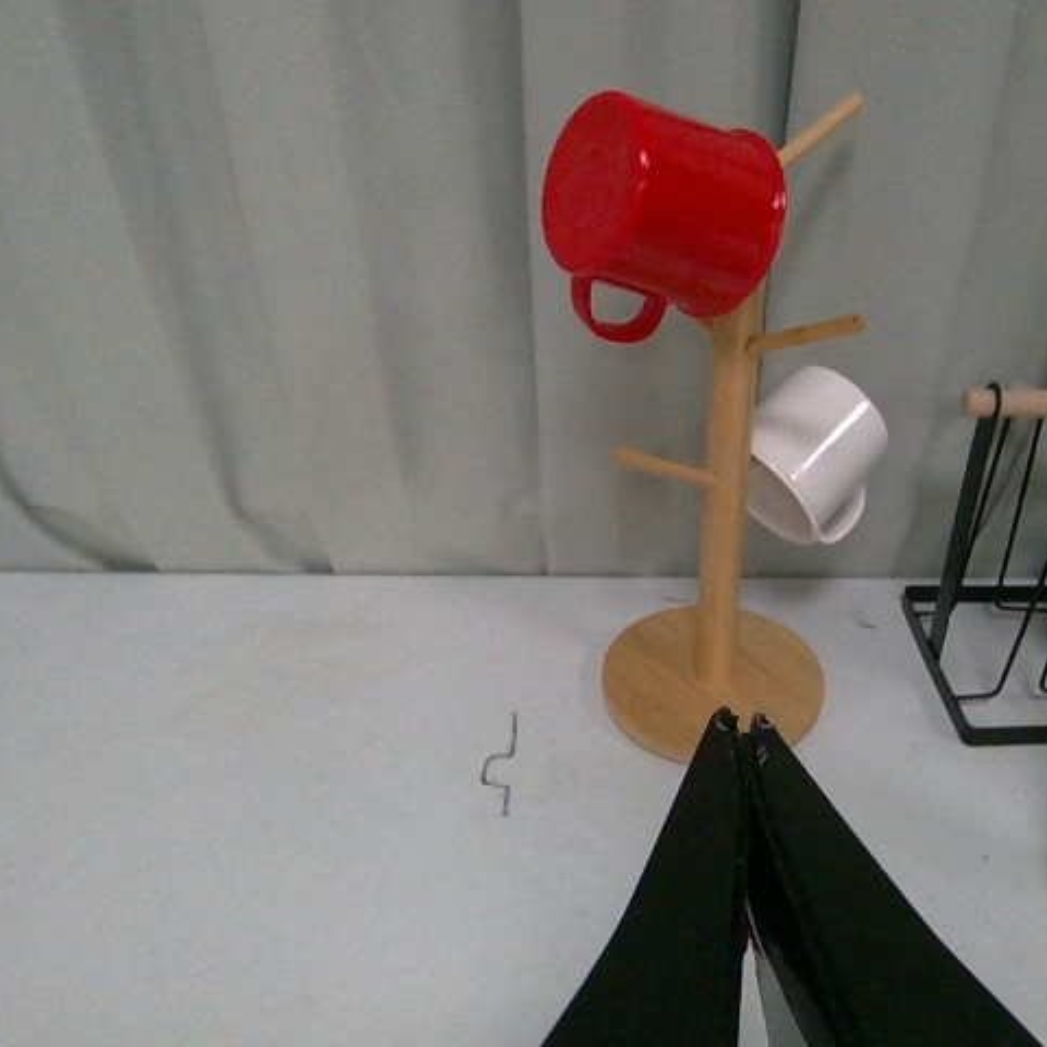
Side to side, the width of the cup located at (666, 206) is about 9.0 centimeters.
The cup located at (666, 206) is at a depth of 30.1 centimeters.
